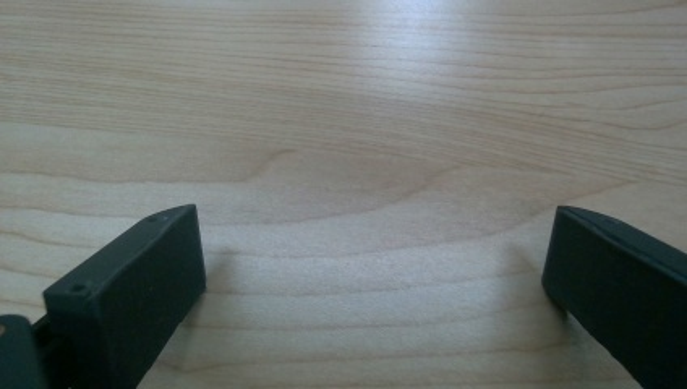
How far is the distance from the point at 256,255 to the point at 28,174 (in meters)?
0.081

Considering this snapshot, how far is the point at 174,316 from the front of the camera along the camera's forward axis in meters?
0.072

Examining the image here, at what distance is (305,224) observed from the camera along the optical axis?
10.3 centimetres

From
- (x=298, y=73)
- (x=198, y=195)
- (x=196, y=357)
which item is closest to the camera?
(x=196, y=357)

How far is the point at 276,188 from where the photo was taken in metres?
0.109

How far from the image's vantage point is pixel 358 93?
0.126m

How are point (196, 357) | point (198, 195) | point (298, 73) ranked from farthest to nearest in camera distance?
point (298, 73)
point (198, 195)
point (196, 357)

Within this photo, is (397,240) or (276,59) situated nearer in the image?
(397,240)

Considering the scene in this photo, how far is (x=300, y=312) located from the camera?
0.092 m

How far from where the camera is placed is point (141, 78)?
13.0 centimetres

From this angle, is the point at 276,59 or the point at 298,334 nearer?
the point at 298,334

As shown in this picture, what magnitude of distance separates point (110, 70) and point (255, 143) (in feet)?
0.223

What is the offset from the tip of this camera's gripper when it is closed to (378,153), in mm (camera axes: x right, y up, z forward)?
(3, 20, 2)

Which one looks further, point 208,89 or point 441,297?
point 208,89

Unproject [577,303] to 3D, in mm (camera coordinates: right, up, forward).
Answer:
(50, -23, 75)

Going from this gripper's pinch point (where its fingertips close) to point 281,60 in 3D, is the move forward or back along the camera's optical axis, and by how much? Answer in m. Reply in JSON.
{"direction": "forward", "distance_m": 0.022}

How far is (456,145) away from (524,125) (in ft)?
0.085

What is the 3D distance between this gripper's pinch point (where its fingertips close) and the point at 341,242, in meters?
0.016

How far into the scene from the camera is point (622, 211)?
0.105 meters

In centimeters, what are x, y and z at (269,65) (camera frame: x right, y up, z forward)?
(-2.8, 4.9, 13.3)

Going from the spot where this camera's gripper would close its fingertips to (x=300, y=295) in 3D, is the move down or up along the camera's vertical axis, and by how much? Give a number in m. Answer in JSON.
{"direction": "down", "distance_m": 0.021}

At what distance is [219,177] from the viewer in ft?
0.363

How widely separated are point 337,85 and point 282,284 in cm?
7.4

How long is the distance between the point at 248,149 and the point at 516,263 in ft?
0.288

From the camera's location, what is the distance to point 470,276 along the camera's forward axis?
96mm

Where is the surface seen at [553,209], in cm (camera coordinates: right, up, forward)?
(6.4, -0.5, 10.6)
